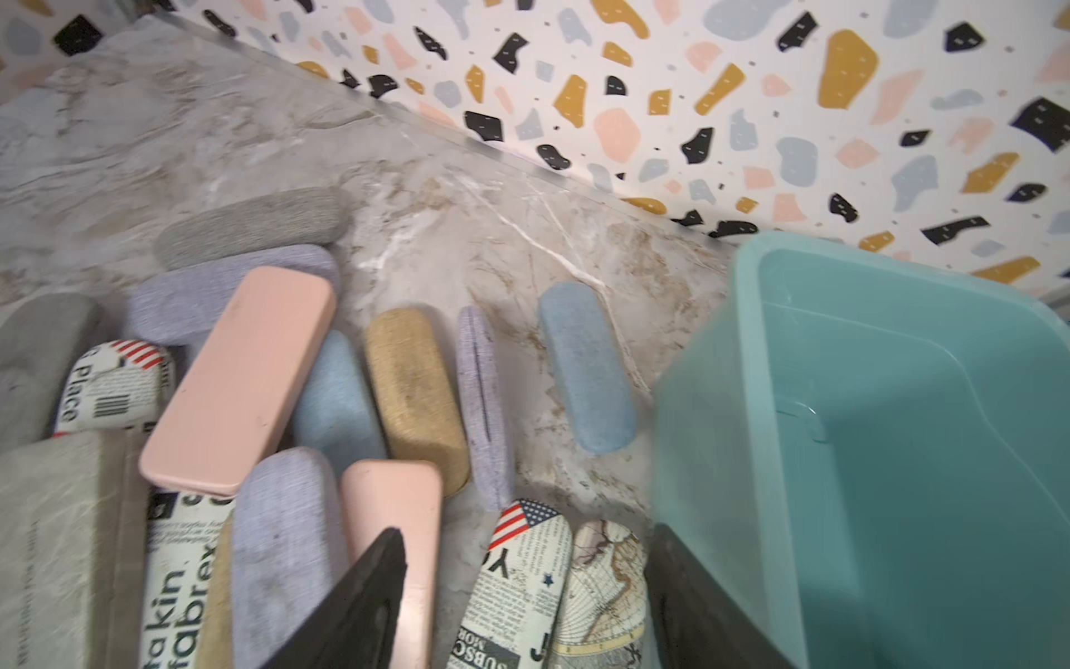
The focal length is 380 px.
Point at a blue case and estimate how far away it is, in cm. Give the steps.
Pixel: (585, 369)
Opposite edges: (559, 282), (616, 451)
Apparent size = √((616 − 559)² + (451 − 282)²) = 178 px
Actual size ≈ 15.6 cm
Depth = focal length × actual size ÷ apparent size = 380 × 15.6 ÷ 178 = 33.3 cm
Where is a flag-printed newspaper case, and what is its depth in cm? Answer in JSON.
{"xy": [520, 585], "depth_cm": 26.1}
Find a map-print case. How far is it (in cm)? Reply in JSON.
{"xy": [602, 579], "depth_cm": 26.8}
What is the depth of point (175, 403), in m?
0.254
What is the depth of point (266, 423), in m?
0.261
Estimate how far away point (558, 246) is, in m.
0.432
